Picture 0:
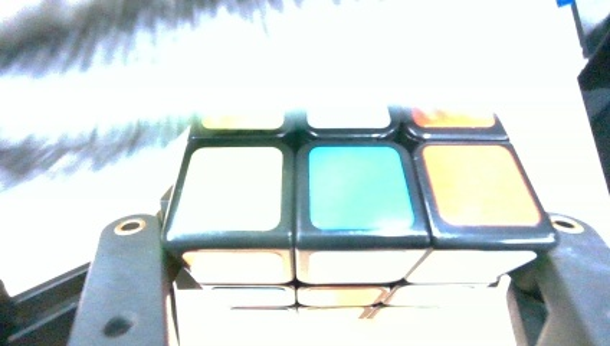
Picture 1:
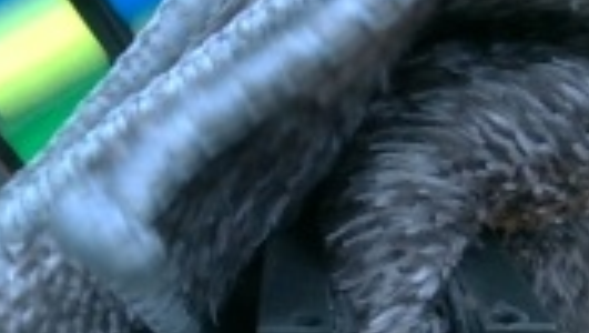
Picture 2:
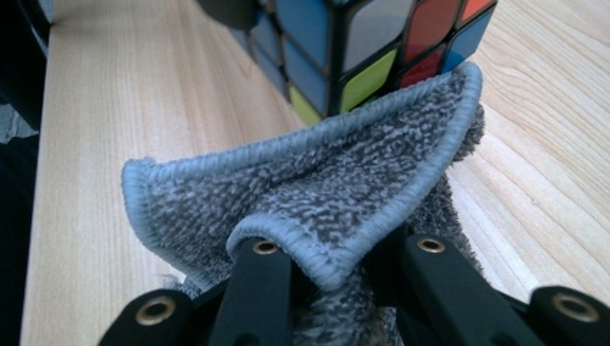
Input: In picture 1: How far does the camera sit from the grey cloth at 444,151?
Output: 0.086 meters
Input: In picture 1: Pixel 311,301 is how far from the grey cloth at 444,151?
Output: 0.025 meters
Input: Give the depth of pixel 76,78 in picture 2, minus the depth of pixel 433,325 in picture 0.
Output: 0.080 meters
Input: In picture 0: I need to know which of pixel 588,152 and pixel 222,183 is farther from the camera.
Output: pixel 588,152
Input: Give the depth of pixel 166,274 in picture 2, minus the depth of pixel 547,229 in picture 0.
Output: 0.076 meters
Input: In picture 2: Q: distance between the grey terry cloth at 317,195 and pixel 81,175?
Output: 0.150 meters
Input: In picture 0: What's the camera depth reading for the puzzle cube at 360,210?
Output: 0.065 meters
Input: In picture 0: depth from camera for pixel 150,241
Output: 0.069 meters
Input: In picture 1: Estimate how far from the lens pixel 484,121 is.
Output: 0.086 meters
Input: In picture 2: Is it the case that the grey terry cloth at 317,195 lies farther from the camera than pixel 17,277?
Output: no
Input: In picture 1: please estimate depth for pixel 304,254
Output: 0.086 meters
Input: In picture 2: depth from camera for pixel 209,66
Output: 0.203 meters
